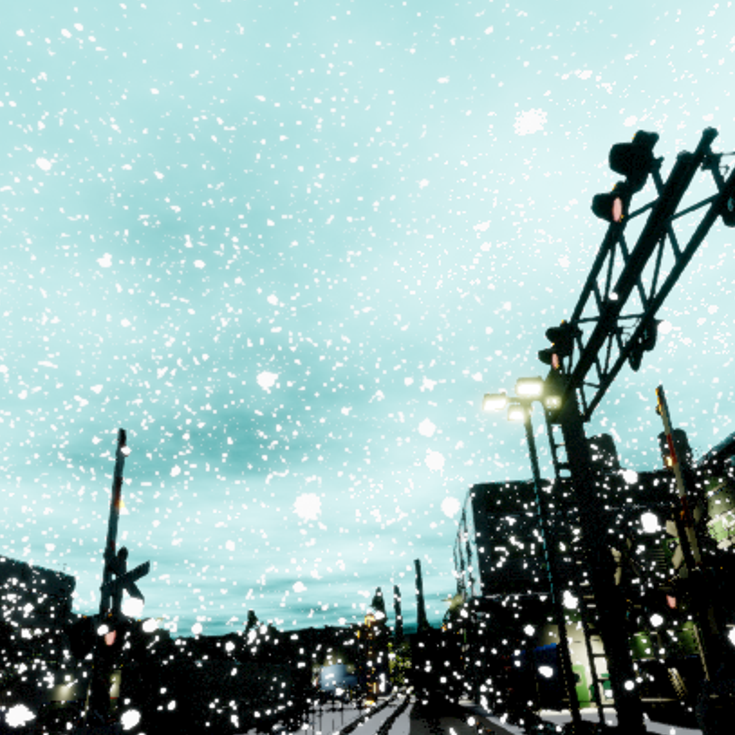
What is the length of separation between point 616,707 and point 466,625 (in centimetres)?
4041

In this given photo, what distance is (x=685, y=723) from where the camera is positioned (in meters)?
20.4

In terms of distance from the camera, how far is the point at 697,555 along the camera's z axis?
10121mm

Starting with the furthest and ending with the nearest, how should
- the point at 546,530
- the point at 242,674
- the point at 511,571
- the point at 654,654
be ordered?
the point at 511,571
the point at 654,654
the point at 242,674
the point at 546,530

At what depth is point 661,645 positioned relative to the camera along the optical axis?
27.8 m

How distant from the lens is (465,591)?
171ft

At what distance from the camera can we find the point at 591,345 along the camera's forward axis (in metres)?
10.5

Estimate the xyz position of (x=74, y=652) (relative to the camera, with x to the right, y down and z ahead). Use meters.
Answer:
(-5.18, 5.17, 10.22)

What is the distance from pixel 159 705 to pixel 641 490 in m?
33.8

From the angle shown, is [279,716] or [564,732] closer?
[564,732]

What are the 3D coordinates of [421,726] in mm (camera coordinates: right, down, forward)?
(2861, 18681, 27907)

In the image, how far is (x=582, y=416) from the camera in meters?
13.5

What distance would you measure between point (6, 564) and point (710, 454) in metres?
59.8

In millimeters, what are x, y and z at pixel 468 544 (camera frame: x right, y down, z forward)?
(8629, 15131, 46648)

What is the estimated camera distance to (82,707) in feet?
162

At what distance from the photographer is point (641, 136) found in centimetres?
714

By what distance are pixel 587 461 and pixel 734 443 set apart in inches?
977

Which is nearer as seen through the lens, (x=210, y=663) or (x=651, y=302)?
(x=651, y=302)

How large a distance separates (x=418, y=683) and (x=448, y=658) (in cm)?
252

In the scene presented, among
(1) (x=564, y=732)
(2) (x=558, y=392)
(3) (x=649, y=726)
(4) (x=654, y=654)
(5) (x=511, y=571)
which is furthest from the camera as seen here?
(5) (x=511, y=571)

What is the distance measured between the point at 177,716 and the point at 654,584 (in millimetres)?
29865

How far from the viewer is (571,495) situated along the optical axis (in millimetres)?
40153

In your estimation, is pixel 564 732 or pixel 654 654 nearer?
pixel 564 732
